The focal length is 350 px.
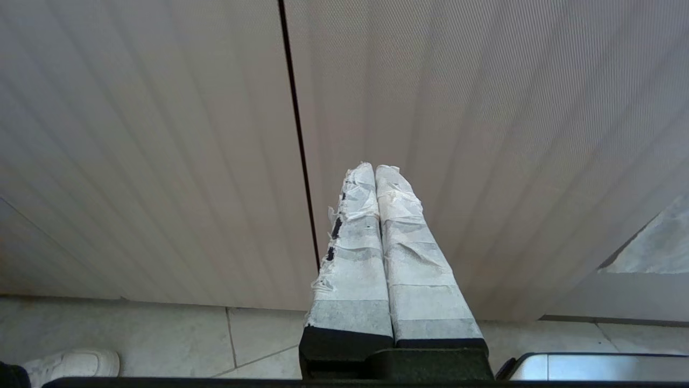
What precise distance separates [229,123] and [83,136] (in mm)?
154

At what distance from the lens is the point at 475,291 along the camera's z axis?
1.837ft

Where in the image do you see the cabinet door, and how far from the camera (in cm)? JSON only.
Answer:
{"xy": [161, 134], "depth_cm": 33.1}

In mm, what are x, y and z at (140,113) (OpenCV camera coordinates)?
(-183, -77, 311)

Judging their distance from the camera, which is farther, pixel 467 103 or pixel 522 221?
pixel 522 221

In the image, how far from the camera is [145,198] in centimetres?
41.4

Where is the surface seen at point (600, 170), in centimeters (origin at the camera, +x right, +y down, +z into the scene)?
(24.7, -2.8, 33.6)

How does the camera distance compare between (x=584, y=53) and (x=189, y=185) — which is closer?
(x=584, y=53)

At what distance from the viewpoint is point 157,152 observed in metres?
0.351

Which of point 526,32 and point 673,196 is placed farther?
point 673,196

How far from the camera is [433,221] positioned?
0.418 metres

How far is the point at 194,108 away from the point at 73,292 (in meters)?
0.599

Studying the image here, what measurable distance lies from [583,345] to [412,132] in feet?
2.111

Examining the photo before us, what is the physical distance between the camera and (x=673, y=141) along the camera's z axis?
30.4 cm

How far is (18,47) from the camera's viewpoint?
0.269m

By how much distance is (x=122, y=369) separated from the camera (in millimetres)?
657

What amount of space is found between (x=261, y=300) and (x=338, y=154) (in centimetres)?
39.8

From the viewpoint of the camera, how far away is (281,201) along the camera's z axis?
0.404 m
